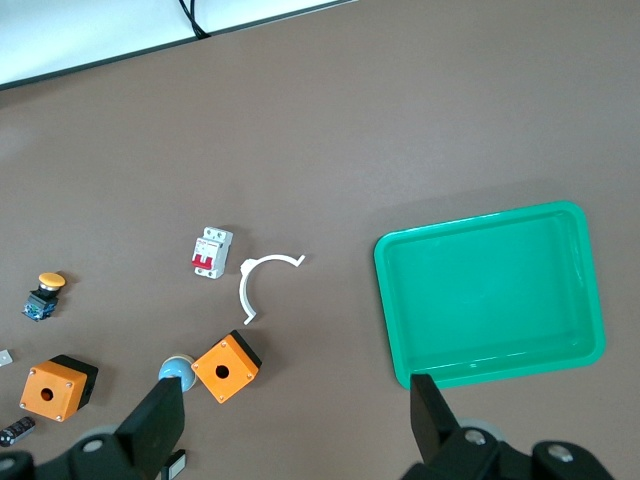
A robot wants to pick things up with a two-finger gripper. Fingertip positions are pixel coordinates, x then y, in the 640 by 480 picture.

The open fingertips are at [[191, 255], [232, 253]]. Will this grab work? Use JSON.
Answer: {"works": true}

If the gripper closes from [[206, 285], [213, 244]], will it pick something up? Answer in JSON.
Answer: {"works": false, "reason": "finger_hits_object"}

